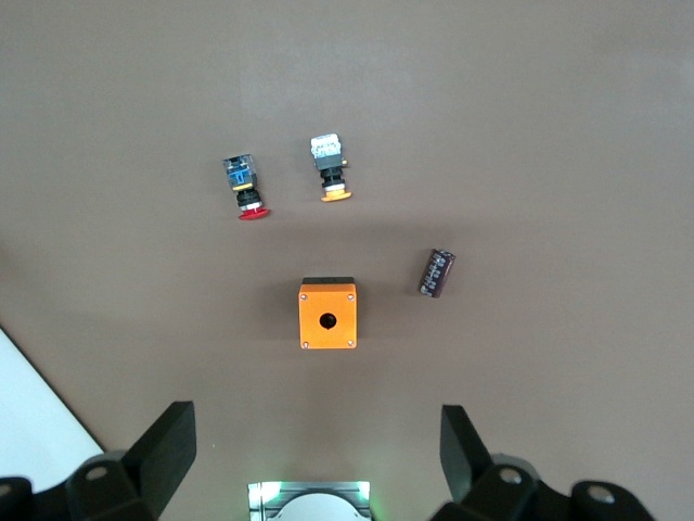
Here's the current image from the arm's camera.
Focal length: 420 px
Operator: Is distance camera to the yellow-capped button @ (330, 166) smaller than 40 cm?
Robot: nope
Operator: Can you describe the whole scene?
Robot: A plain grey-brown surface holds an orange box with a round hole, a small dark cylinder, and two button parts, one with a red cap and one with a yellow cap. Black gripper fingers reach in from the bottom corners, with a pale rounded object between them at the bottom edge. Part of a white shape shows at the lower left.
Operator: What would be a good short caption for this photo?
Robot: Gripper above small electrical parts
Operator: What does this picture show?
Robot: It shows an orange box with a hole in it, two push-button parts and a small dark cylinder on a plain surface, with black gripper fingers at the bottom.
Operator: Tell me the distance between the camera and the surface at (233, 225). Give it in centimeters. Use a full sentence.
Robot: The image puts the surface at (233, 225) at a depth of 56.1 cm.
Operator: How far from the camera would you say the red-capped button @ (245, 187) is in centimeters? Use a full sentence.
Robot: The distance from the camera to the red-capped button @ (245, 187) is 51.3 cm.
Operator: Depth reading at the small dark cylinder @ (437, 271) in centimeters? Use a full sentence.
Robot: The scene depth at the small dark cylinder @ (437, 271) is 56.4 cm.
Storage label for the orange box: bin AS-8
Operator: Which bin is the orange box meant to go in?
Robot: Bin AS-8
